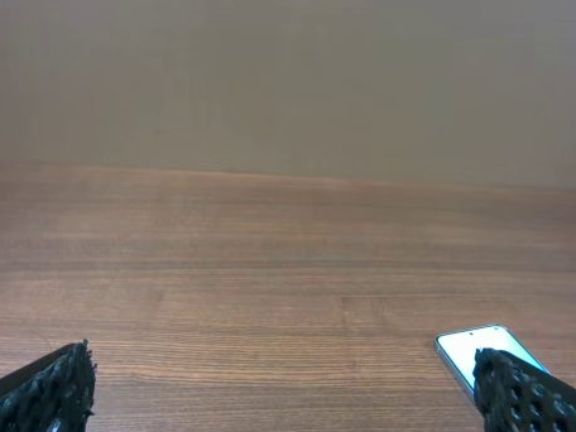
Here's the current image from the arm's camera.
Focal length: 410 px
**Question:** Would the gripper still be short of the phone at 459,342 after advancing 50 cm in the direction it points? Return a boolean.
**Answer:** false

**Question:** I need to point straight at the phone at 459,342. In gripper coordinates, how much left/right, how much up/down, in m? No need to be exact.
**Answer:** 0.14 right, then 0.16 down

